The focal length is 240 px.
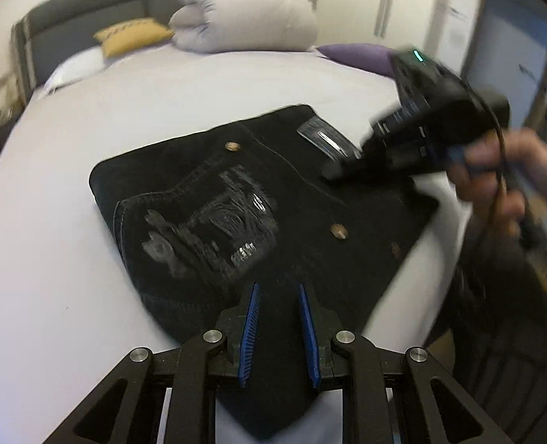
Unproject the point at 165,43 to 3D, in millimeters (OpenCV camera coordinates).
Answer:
(-628, -1031, 1002)

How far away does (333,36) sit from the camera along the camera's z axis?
181.6cm

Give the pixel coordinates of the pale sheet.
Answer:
(69, 251)

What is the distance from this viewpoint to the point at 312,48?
979 mm

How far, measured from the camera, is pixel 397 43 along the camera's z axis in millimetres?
1598

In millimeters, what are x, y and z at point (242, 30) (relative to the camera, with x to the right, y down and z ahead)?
(-132, -764, 732)

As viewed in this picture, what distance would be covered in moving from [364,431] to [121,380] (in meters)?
0.071

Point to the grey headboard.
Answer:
(88,18)

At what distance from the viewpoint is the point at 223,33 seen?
710 millimetres

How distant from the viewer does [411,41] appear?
1.514m

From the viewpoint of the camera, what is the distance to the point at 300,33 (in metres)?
0.873

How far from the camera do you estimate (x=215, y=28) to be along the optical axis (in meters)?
0.699

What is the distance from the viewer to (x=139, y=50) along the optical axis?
0.923 metres
